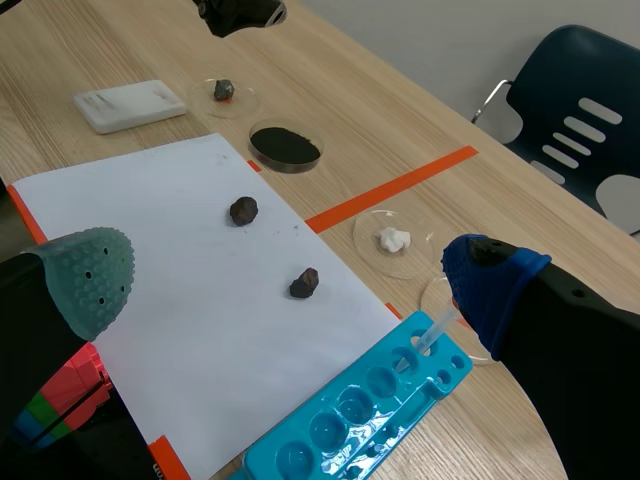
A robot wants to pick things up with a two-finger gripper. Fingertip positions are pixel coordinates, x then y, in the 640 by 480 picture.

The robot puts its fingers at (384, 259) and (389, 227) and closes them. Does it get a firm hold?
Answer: Yes

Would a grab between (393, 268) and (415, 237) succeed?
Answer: No

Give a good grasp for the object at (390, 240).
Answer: [[368, 229], [414, 256]]

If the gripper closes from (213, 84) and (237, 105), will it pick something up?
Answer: Yes

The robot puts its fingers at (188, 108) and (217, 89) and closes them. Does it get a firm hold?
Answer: No

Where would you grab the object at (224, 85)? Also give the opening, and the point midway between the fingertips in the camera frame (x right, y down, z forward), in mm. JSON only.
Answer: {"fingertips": [[205, 92], [241, 97]], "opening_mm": 44, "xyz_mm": [-131, -182, 497]}

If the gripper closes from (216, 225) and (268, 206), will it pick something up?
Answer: Yes

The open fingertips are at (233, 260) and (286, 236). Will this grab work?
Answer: No

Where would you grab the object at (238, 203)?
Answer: [[218, 212], [267, 218]]

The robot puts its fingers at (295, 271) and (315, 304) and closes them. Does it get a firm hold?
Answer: Yes

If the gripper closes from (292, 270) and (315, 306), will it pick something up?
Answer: Yes

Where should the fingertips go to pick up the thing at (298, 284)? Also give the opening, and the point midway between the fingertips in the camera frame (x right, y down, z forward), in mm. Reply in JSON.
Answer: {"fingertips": [[290, 273], [320, 303]], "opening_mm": 38, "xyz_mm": [-18, 43, 337]}

